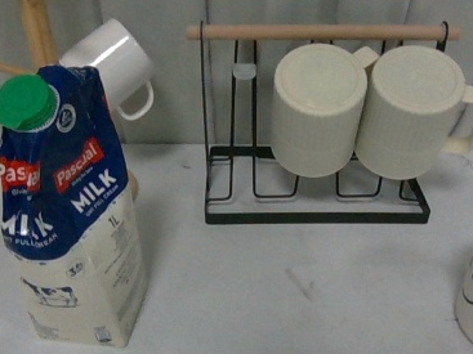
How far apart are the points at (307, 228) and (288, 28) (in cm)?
19.8
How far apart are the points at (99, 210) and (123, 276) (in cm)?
5.7
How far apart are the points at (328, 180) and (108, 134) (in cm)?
23.8
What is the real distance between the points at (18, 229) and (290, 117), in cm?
22.5
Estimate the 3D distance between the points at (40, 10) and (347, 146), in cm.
28.7
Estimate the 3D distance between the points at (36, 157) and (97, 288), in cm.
10.7
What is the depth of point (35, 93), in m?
0.284
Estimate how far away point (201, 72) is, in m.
0.511
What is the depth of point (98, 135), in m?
0.348
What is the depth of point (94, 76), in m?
0.323
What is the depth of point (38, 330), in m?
0.382
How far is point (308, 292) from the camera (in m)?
0.437
